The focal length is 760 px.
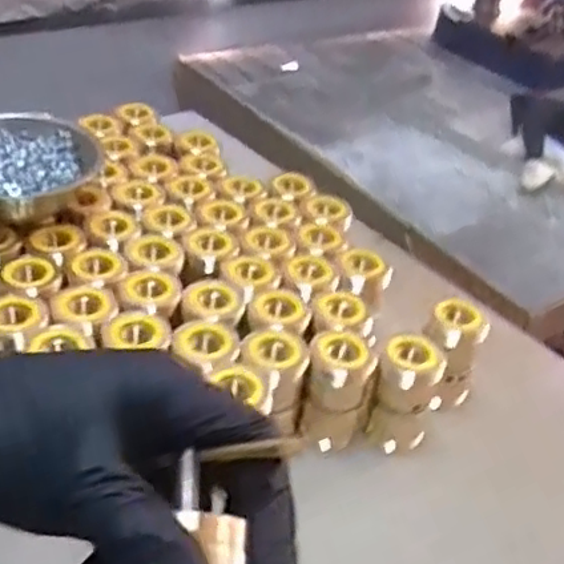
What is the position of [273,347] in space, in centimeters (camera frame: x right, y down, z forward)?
(-0.5, 4.1, 46.8)

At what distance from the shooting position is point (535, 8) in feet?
4.826

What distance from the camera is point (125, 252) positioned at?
0.532 m

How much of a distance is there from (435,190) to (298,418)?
44.9 centimetres

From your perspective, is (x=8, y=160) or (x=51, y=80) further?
(x=51, y=80)

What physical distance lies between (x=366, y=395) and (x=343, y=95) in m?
0.637

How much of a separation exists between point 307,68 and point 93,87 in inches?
12.13

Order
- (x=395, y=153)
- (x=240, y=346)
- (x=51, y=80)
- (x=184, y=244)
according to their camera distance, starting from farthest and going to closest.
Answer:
(x=51, y=80), (x=395, y=153), (x=184, y=244), (x=240, y=346)

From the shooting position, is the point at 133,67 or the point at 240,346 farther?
the point at 133,67

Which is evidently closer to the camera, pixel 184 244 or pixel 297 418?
pixel 297 418

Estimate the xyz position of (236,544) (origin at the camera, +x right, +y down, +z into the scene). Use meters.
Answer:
(-0.014, 0.081, 0.232)

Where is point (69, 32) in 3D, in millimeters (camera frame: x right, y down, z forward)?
(-262, -308, 954)

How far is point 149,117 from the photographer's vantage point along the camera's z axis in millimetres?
732

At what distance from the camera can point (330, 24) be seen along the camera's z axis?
1.348 metres

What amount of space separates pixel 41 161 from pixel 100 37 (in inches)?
18.83

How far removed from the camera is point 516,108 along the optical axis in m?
1.029

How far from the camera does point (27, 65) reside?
0.968 metres

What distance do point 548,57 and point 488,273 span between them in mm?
627

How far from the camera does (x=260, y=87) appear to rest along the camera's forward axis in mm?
1066

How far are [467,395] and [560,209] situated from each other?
38.9 cm

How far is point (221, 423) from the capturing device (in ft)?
0.816

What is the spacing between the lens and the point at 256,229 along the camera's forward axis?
0.583 m

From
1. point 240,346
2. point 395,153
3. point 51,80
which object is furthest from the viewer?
point 51,80
